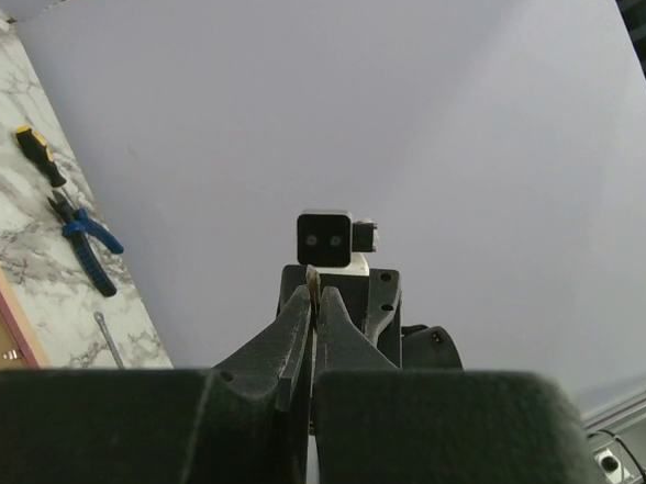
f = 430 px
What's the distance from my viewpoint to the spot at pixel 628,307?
Approximately 78.8 centimeters.

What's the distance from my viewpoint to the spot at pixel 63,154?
Approximately 65.3 centimeters.

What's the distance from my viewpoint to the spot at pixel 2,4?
Approximately 66.5 centimeters.

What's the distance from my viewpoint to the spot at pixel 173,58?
Approximately 71.4 centimeters.

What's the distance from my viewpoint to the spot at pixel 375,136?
Approximately 73.8 centimeters.

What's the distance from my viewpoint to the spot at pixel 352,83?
Approximately 73.2 centimeters.

